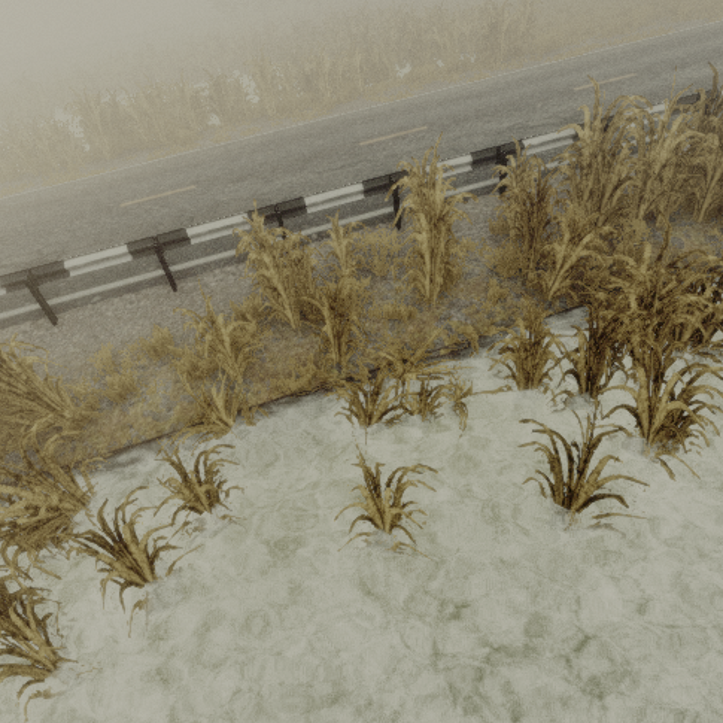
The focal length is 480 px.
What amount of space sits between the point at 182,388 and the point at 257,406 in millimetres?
1036

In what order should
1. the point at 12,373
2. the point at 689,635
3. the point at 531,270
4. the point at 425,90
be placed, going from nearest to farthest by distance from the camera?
the point at 689,635
the point at 12,373
the point at 531,270
the point at 425,90

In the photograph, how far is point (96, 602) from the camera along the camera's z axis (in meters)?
4.99

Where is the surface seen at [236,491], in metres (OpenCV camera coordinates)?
(-1.50, 1.53, 5.74)

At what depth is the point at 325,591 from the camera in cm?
480

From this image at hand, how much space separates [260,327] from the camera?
6.83m

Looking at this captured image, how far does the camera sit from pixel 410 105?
13575mm

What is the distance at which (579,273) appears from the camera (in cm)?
680

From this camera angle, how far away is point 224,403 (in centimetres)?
504

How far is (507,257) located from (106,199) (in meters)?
9.69

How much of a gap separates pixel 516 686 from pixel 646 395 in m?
2.72

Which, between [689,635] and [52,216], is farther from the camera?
[52,216]

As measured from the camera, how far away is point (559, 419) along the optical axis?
5943 mm

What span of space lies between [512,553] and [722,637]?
1.65 m

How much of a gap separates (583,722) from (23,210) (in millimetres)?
14258

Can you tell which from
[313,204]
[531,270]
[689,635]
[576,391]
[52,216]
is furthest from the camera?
[52,216]

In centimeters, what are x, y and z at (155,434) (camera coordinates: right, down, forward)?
(-252, 88, 580)

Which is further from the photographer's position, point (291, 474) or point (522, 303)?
point (522, 303)

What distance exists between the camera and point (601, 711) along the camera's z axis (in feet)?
12.8

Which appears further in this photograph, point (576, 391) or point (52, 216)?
point (52, 216)

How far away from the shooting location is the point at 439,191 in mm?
5699

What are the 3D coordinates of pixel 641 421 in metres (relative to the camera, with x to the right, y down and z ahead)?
(2.69, 0.56, 4.77)
